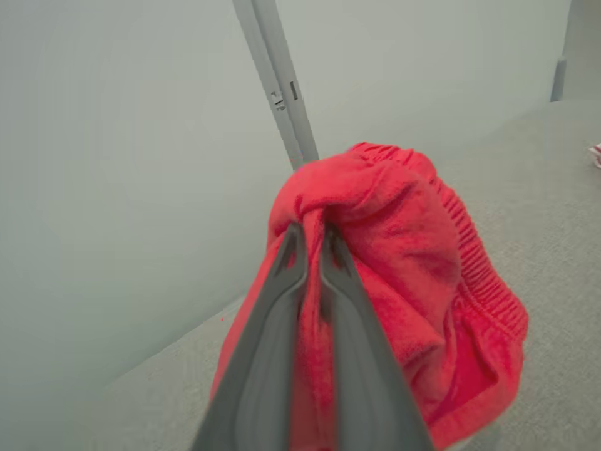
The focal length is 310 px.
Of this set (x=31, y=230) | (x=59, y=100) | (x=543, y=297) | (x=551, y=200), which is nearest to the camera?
(x=543, y=297)

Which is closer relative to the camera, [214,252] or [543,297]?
[543,297]

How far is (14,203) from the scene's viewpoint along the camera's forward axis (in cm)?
44.0

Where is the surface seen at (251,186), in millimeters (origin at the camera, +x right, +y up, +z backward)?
(-95, 78, -600)

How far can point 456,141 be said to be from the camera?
813 mm

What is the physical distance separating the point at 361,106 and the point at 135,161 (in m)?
0.450

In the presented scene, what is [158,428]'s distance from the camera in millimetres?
285

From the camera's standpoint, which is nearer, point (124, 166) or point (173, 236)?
point (124, 166)

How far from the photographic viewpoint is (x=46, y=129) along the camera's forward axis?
1.376 ft

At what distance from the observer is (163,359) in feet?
1.173

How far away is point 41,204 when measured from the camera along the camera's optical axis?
0.456 metres

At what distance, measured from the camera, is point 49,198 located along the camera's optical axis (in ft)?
1.502

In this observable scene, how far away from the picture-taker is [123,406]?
319 mm

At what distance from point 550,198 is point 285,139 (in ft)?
1.401

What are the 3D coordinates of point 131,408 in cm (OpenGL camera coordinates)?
(-17.4, -18.8, -31.3)

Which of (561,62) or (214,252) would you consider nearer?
(214,252)

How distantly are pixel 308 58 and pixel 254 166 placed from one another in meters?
0.222

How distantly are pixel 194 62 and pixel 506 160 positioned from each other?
1.675 feet

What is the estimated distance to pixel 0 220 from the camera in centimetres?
44.0

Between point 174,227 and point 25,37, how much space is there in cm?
33.9

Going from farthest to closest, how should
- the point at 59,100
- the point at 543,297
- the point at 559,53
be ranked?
the point at 559,53 > the point at 59,100 > the point at 543,297

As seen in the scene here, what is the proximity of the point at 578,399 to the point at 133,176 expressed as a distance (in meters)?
0.591

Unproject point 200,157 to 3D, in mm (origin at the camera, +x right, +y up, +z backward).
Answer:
(-176, 120, -533)
